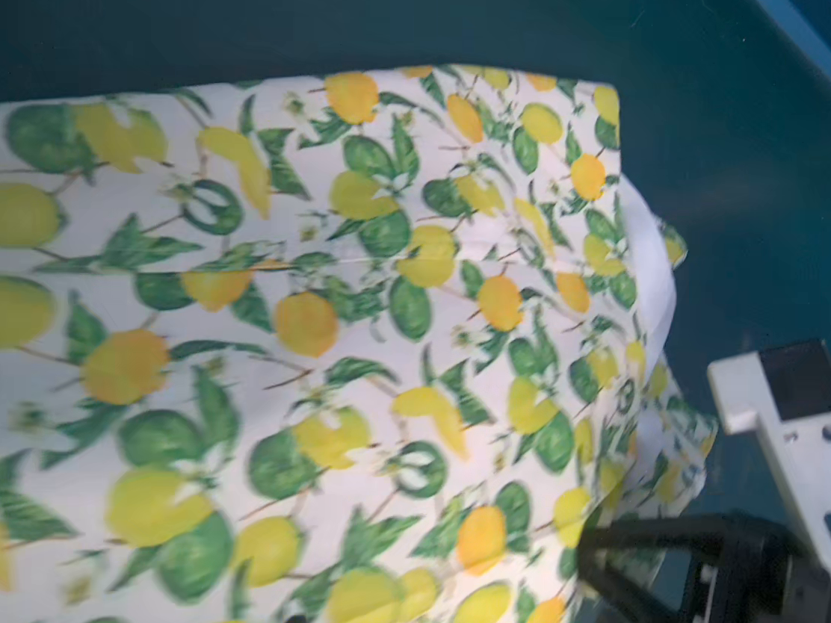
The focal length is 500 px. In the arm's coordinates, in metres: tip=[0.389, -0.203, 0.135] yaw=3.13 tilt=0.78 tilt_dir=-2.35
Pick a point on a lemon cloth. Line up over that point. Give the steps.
Lemon cloth: pixel (190, 364)
Where the gripper would land: (290, 497)
Error right in the picture ≈ -0.032 m
Error up in the picture ≈ 0.044 m
Picture right, in the arm's axes = (cos(yaw), sin(yaw)) = (cos(3.13), sin(3.13)) = (-1.000, 0.012)
Picture up, in the arm's axes = (-sin(yaw), cos(yaw)) = (-0.012, -1.000)
Move = error right × picture right + error up × picture up = -0.032 × (-1.000, 0.012) + 0.044 × (-0.012, -1.000) = (0.031, -0.044) m
Goal = tip + move = (0.389, -0.203) + (0.031, -0.044) = (0.420, -0.247) m
Distance to move = √(0.031² + (-0.044)²) = 0.054 m
Lined up to begin with (within 0.02 m)? 0.054 ≥ 0.02, so no
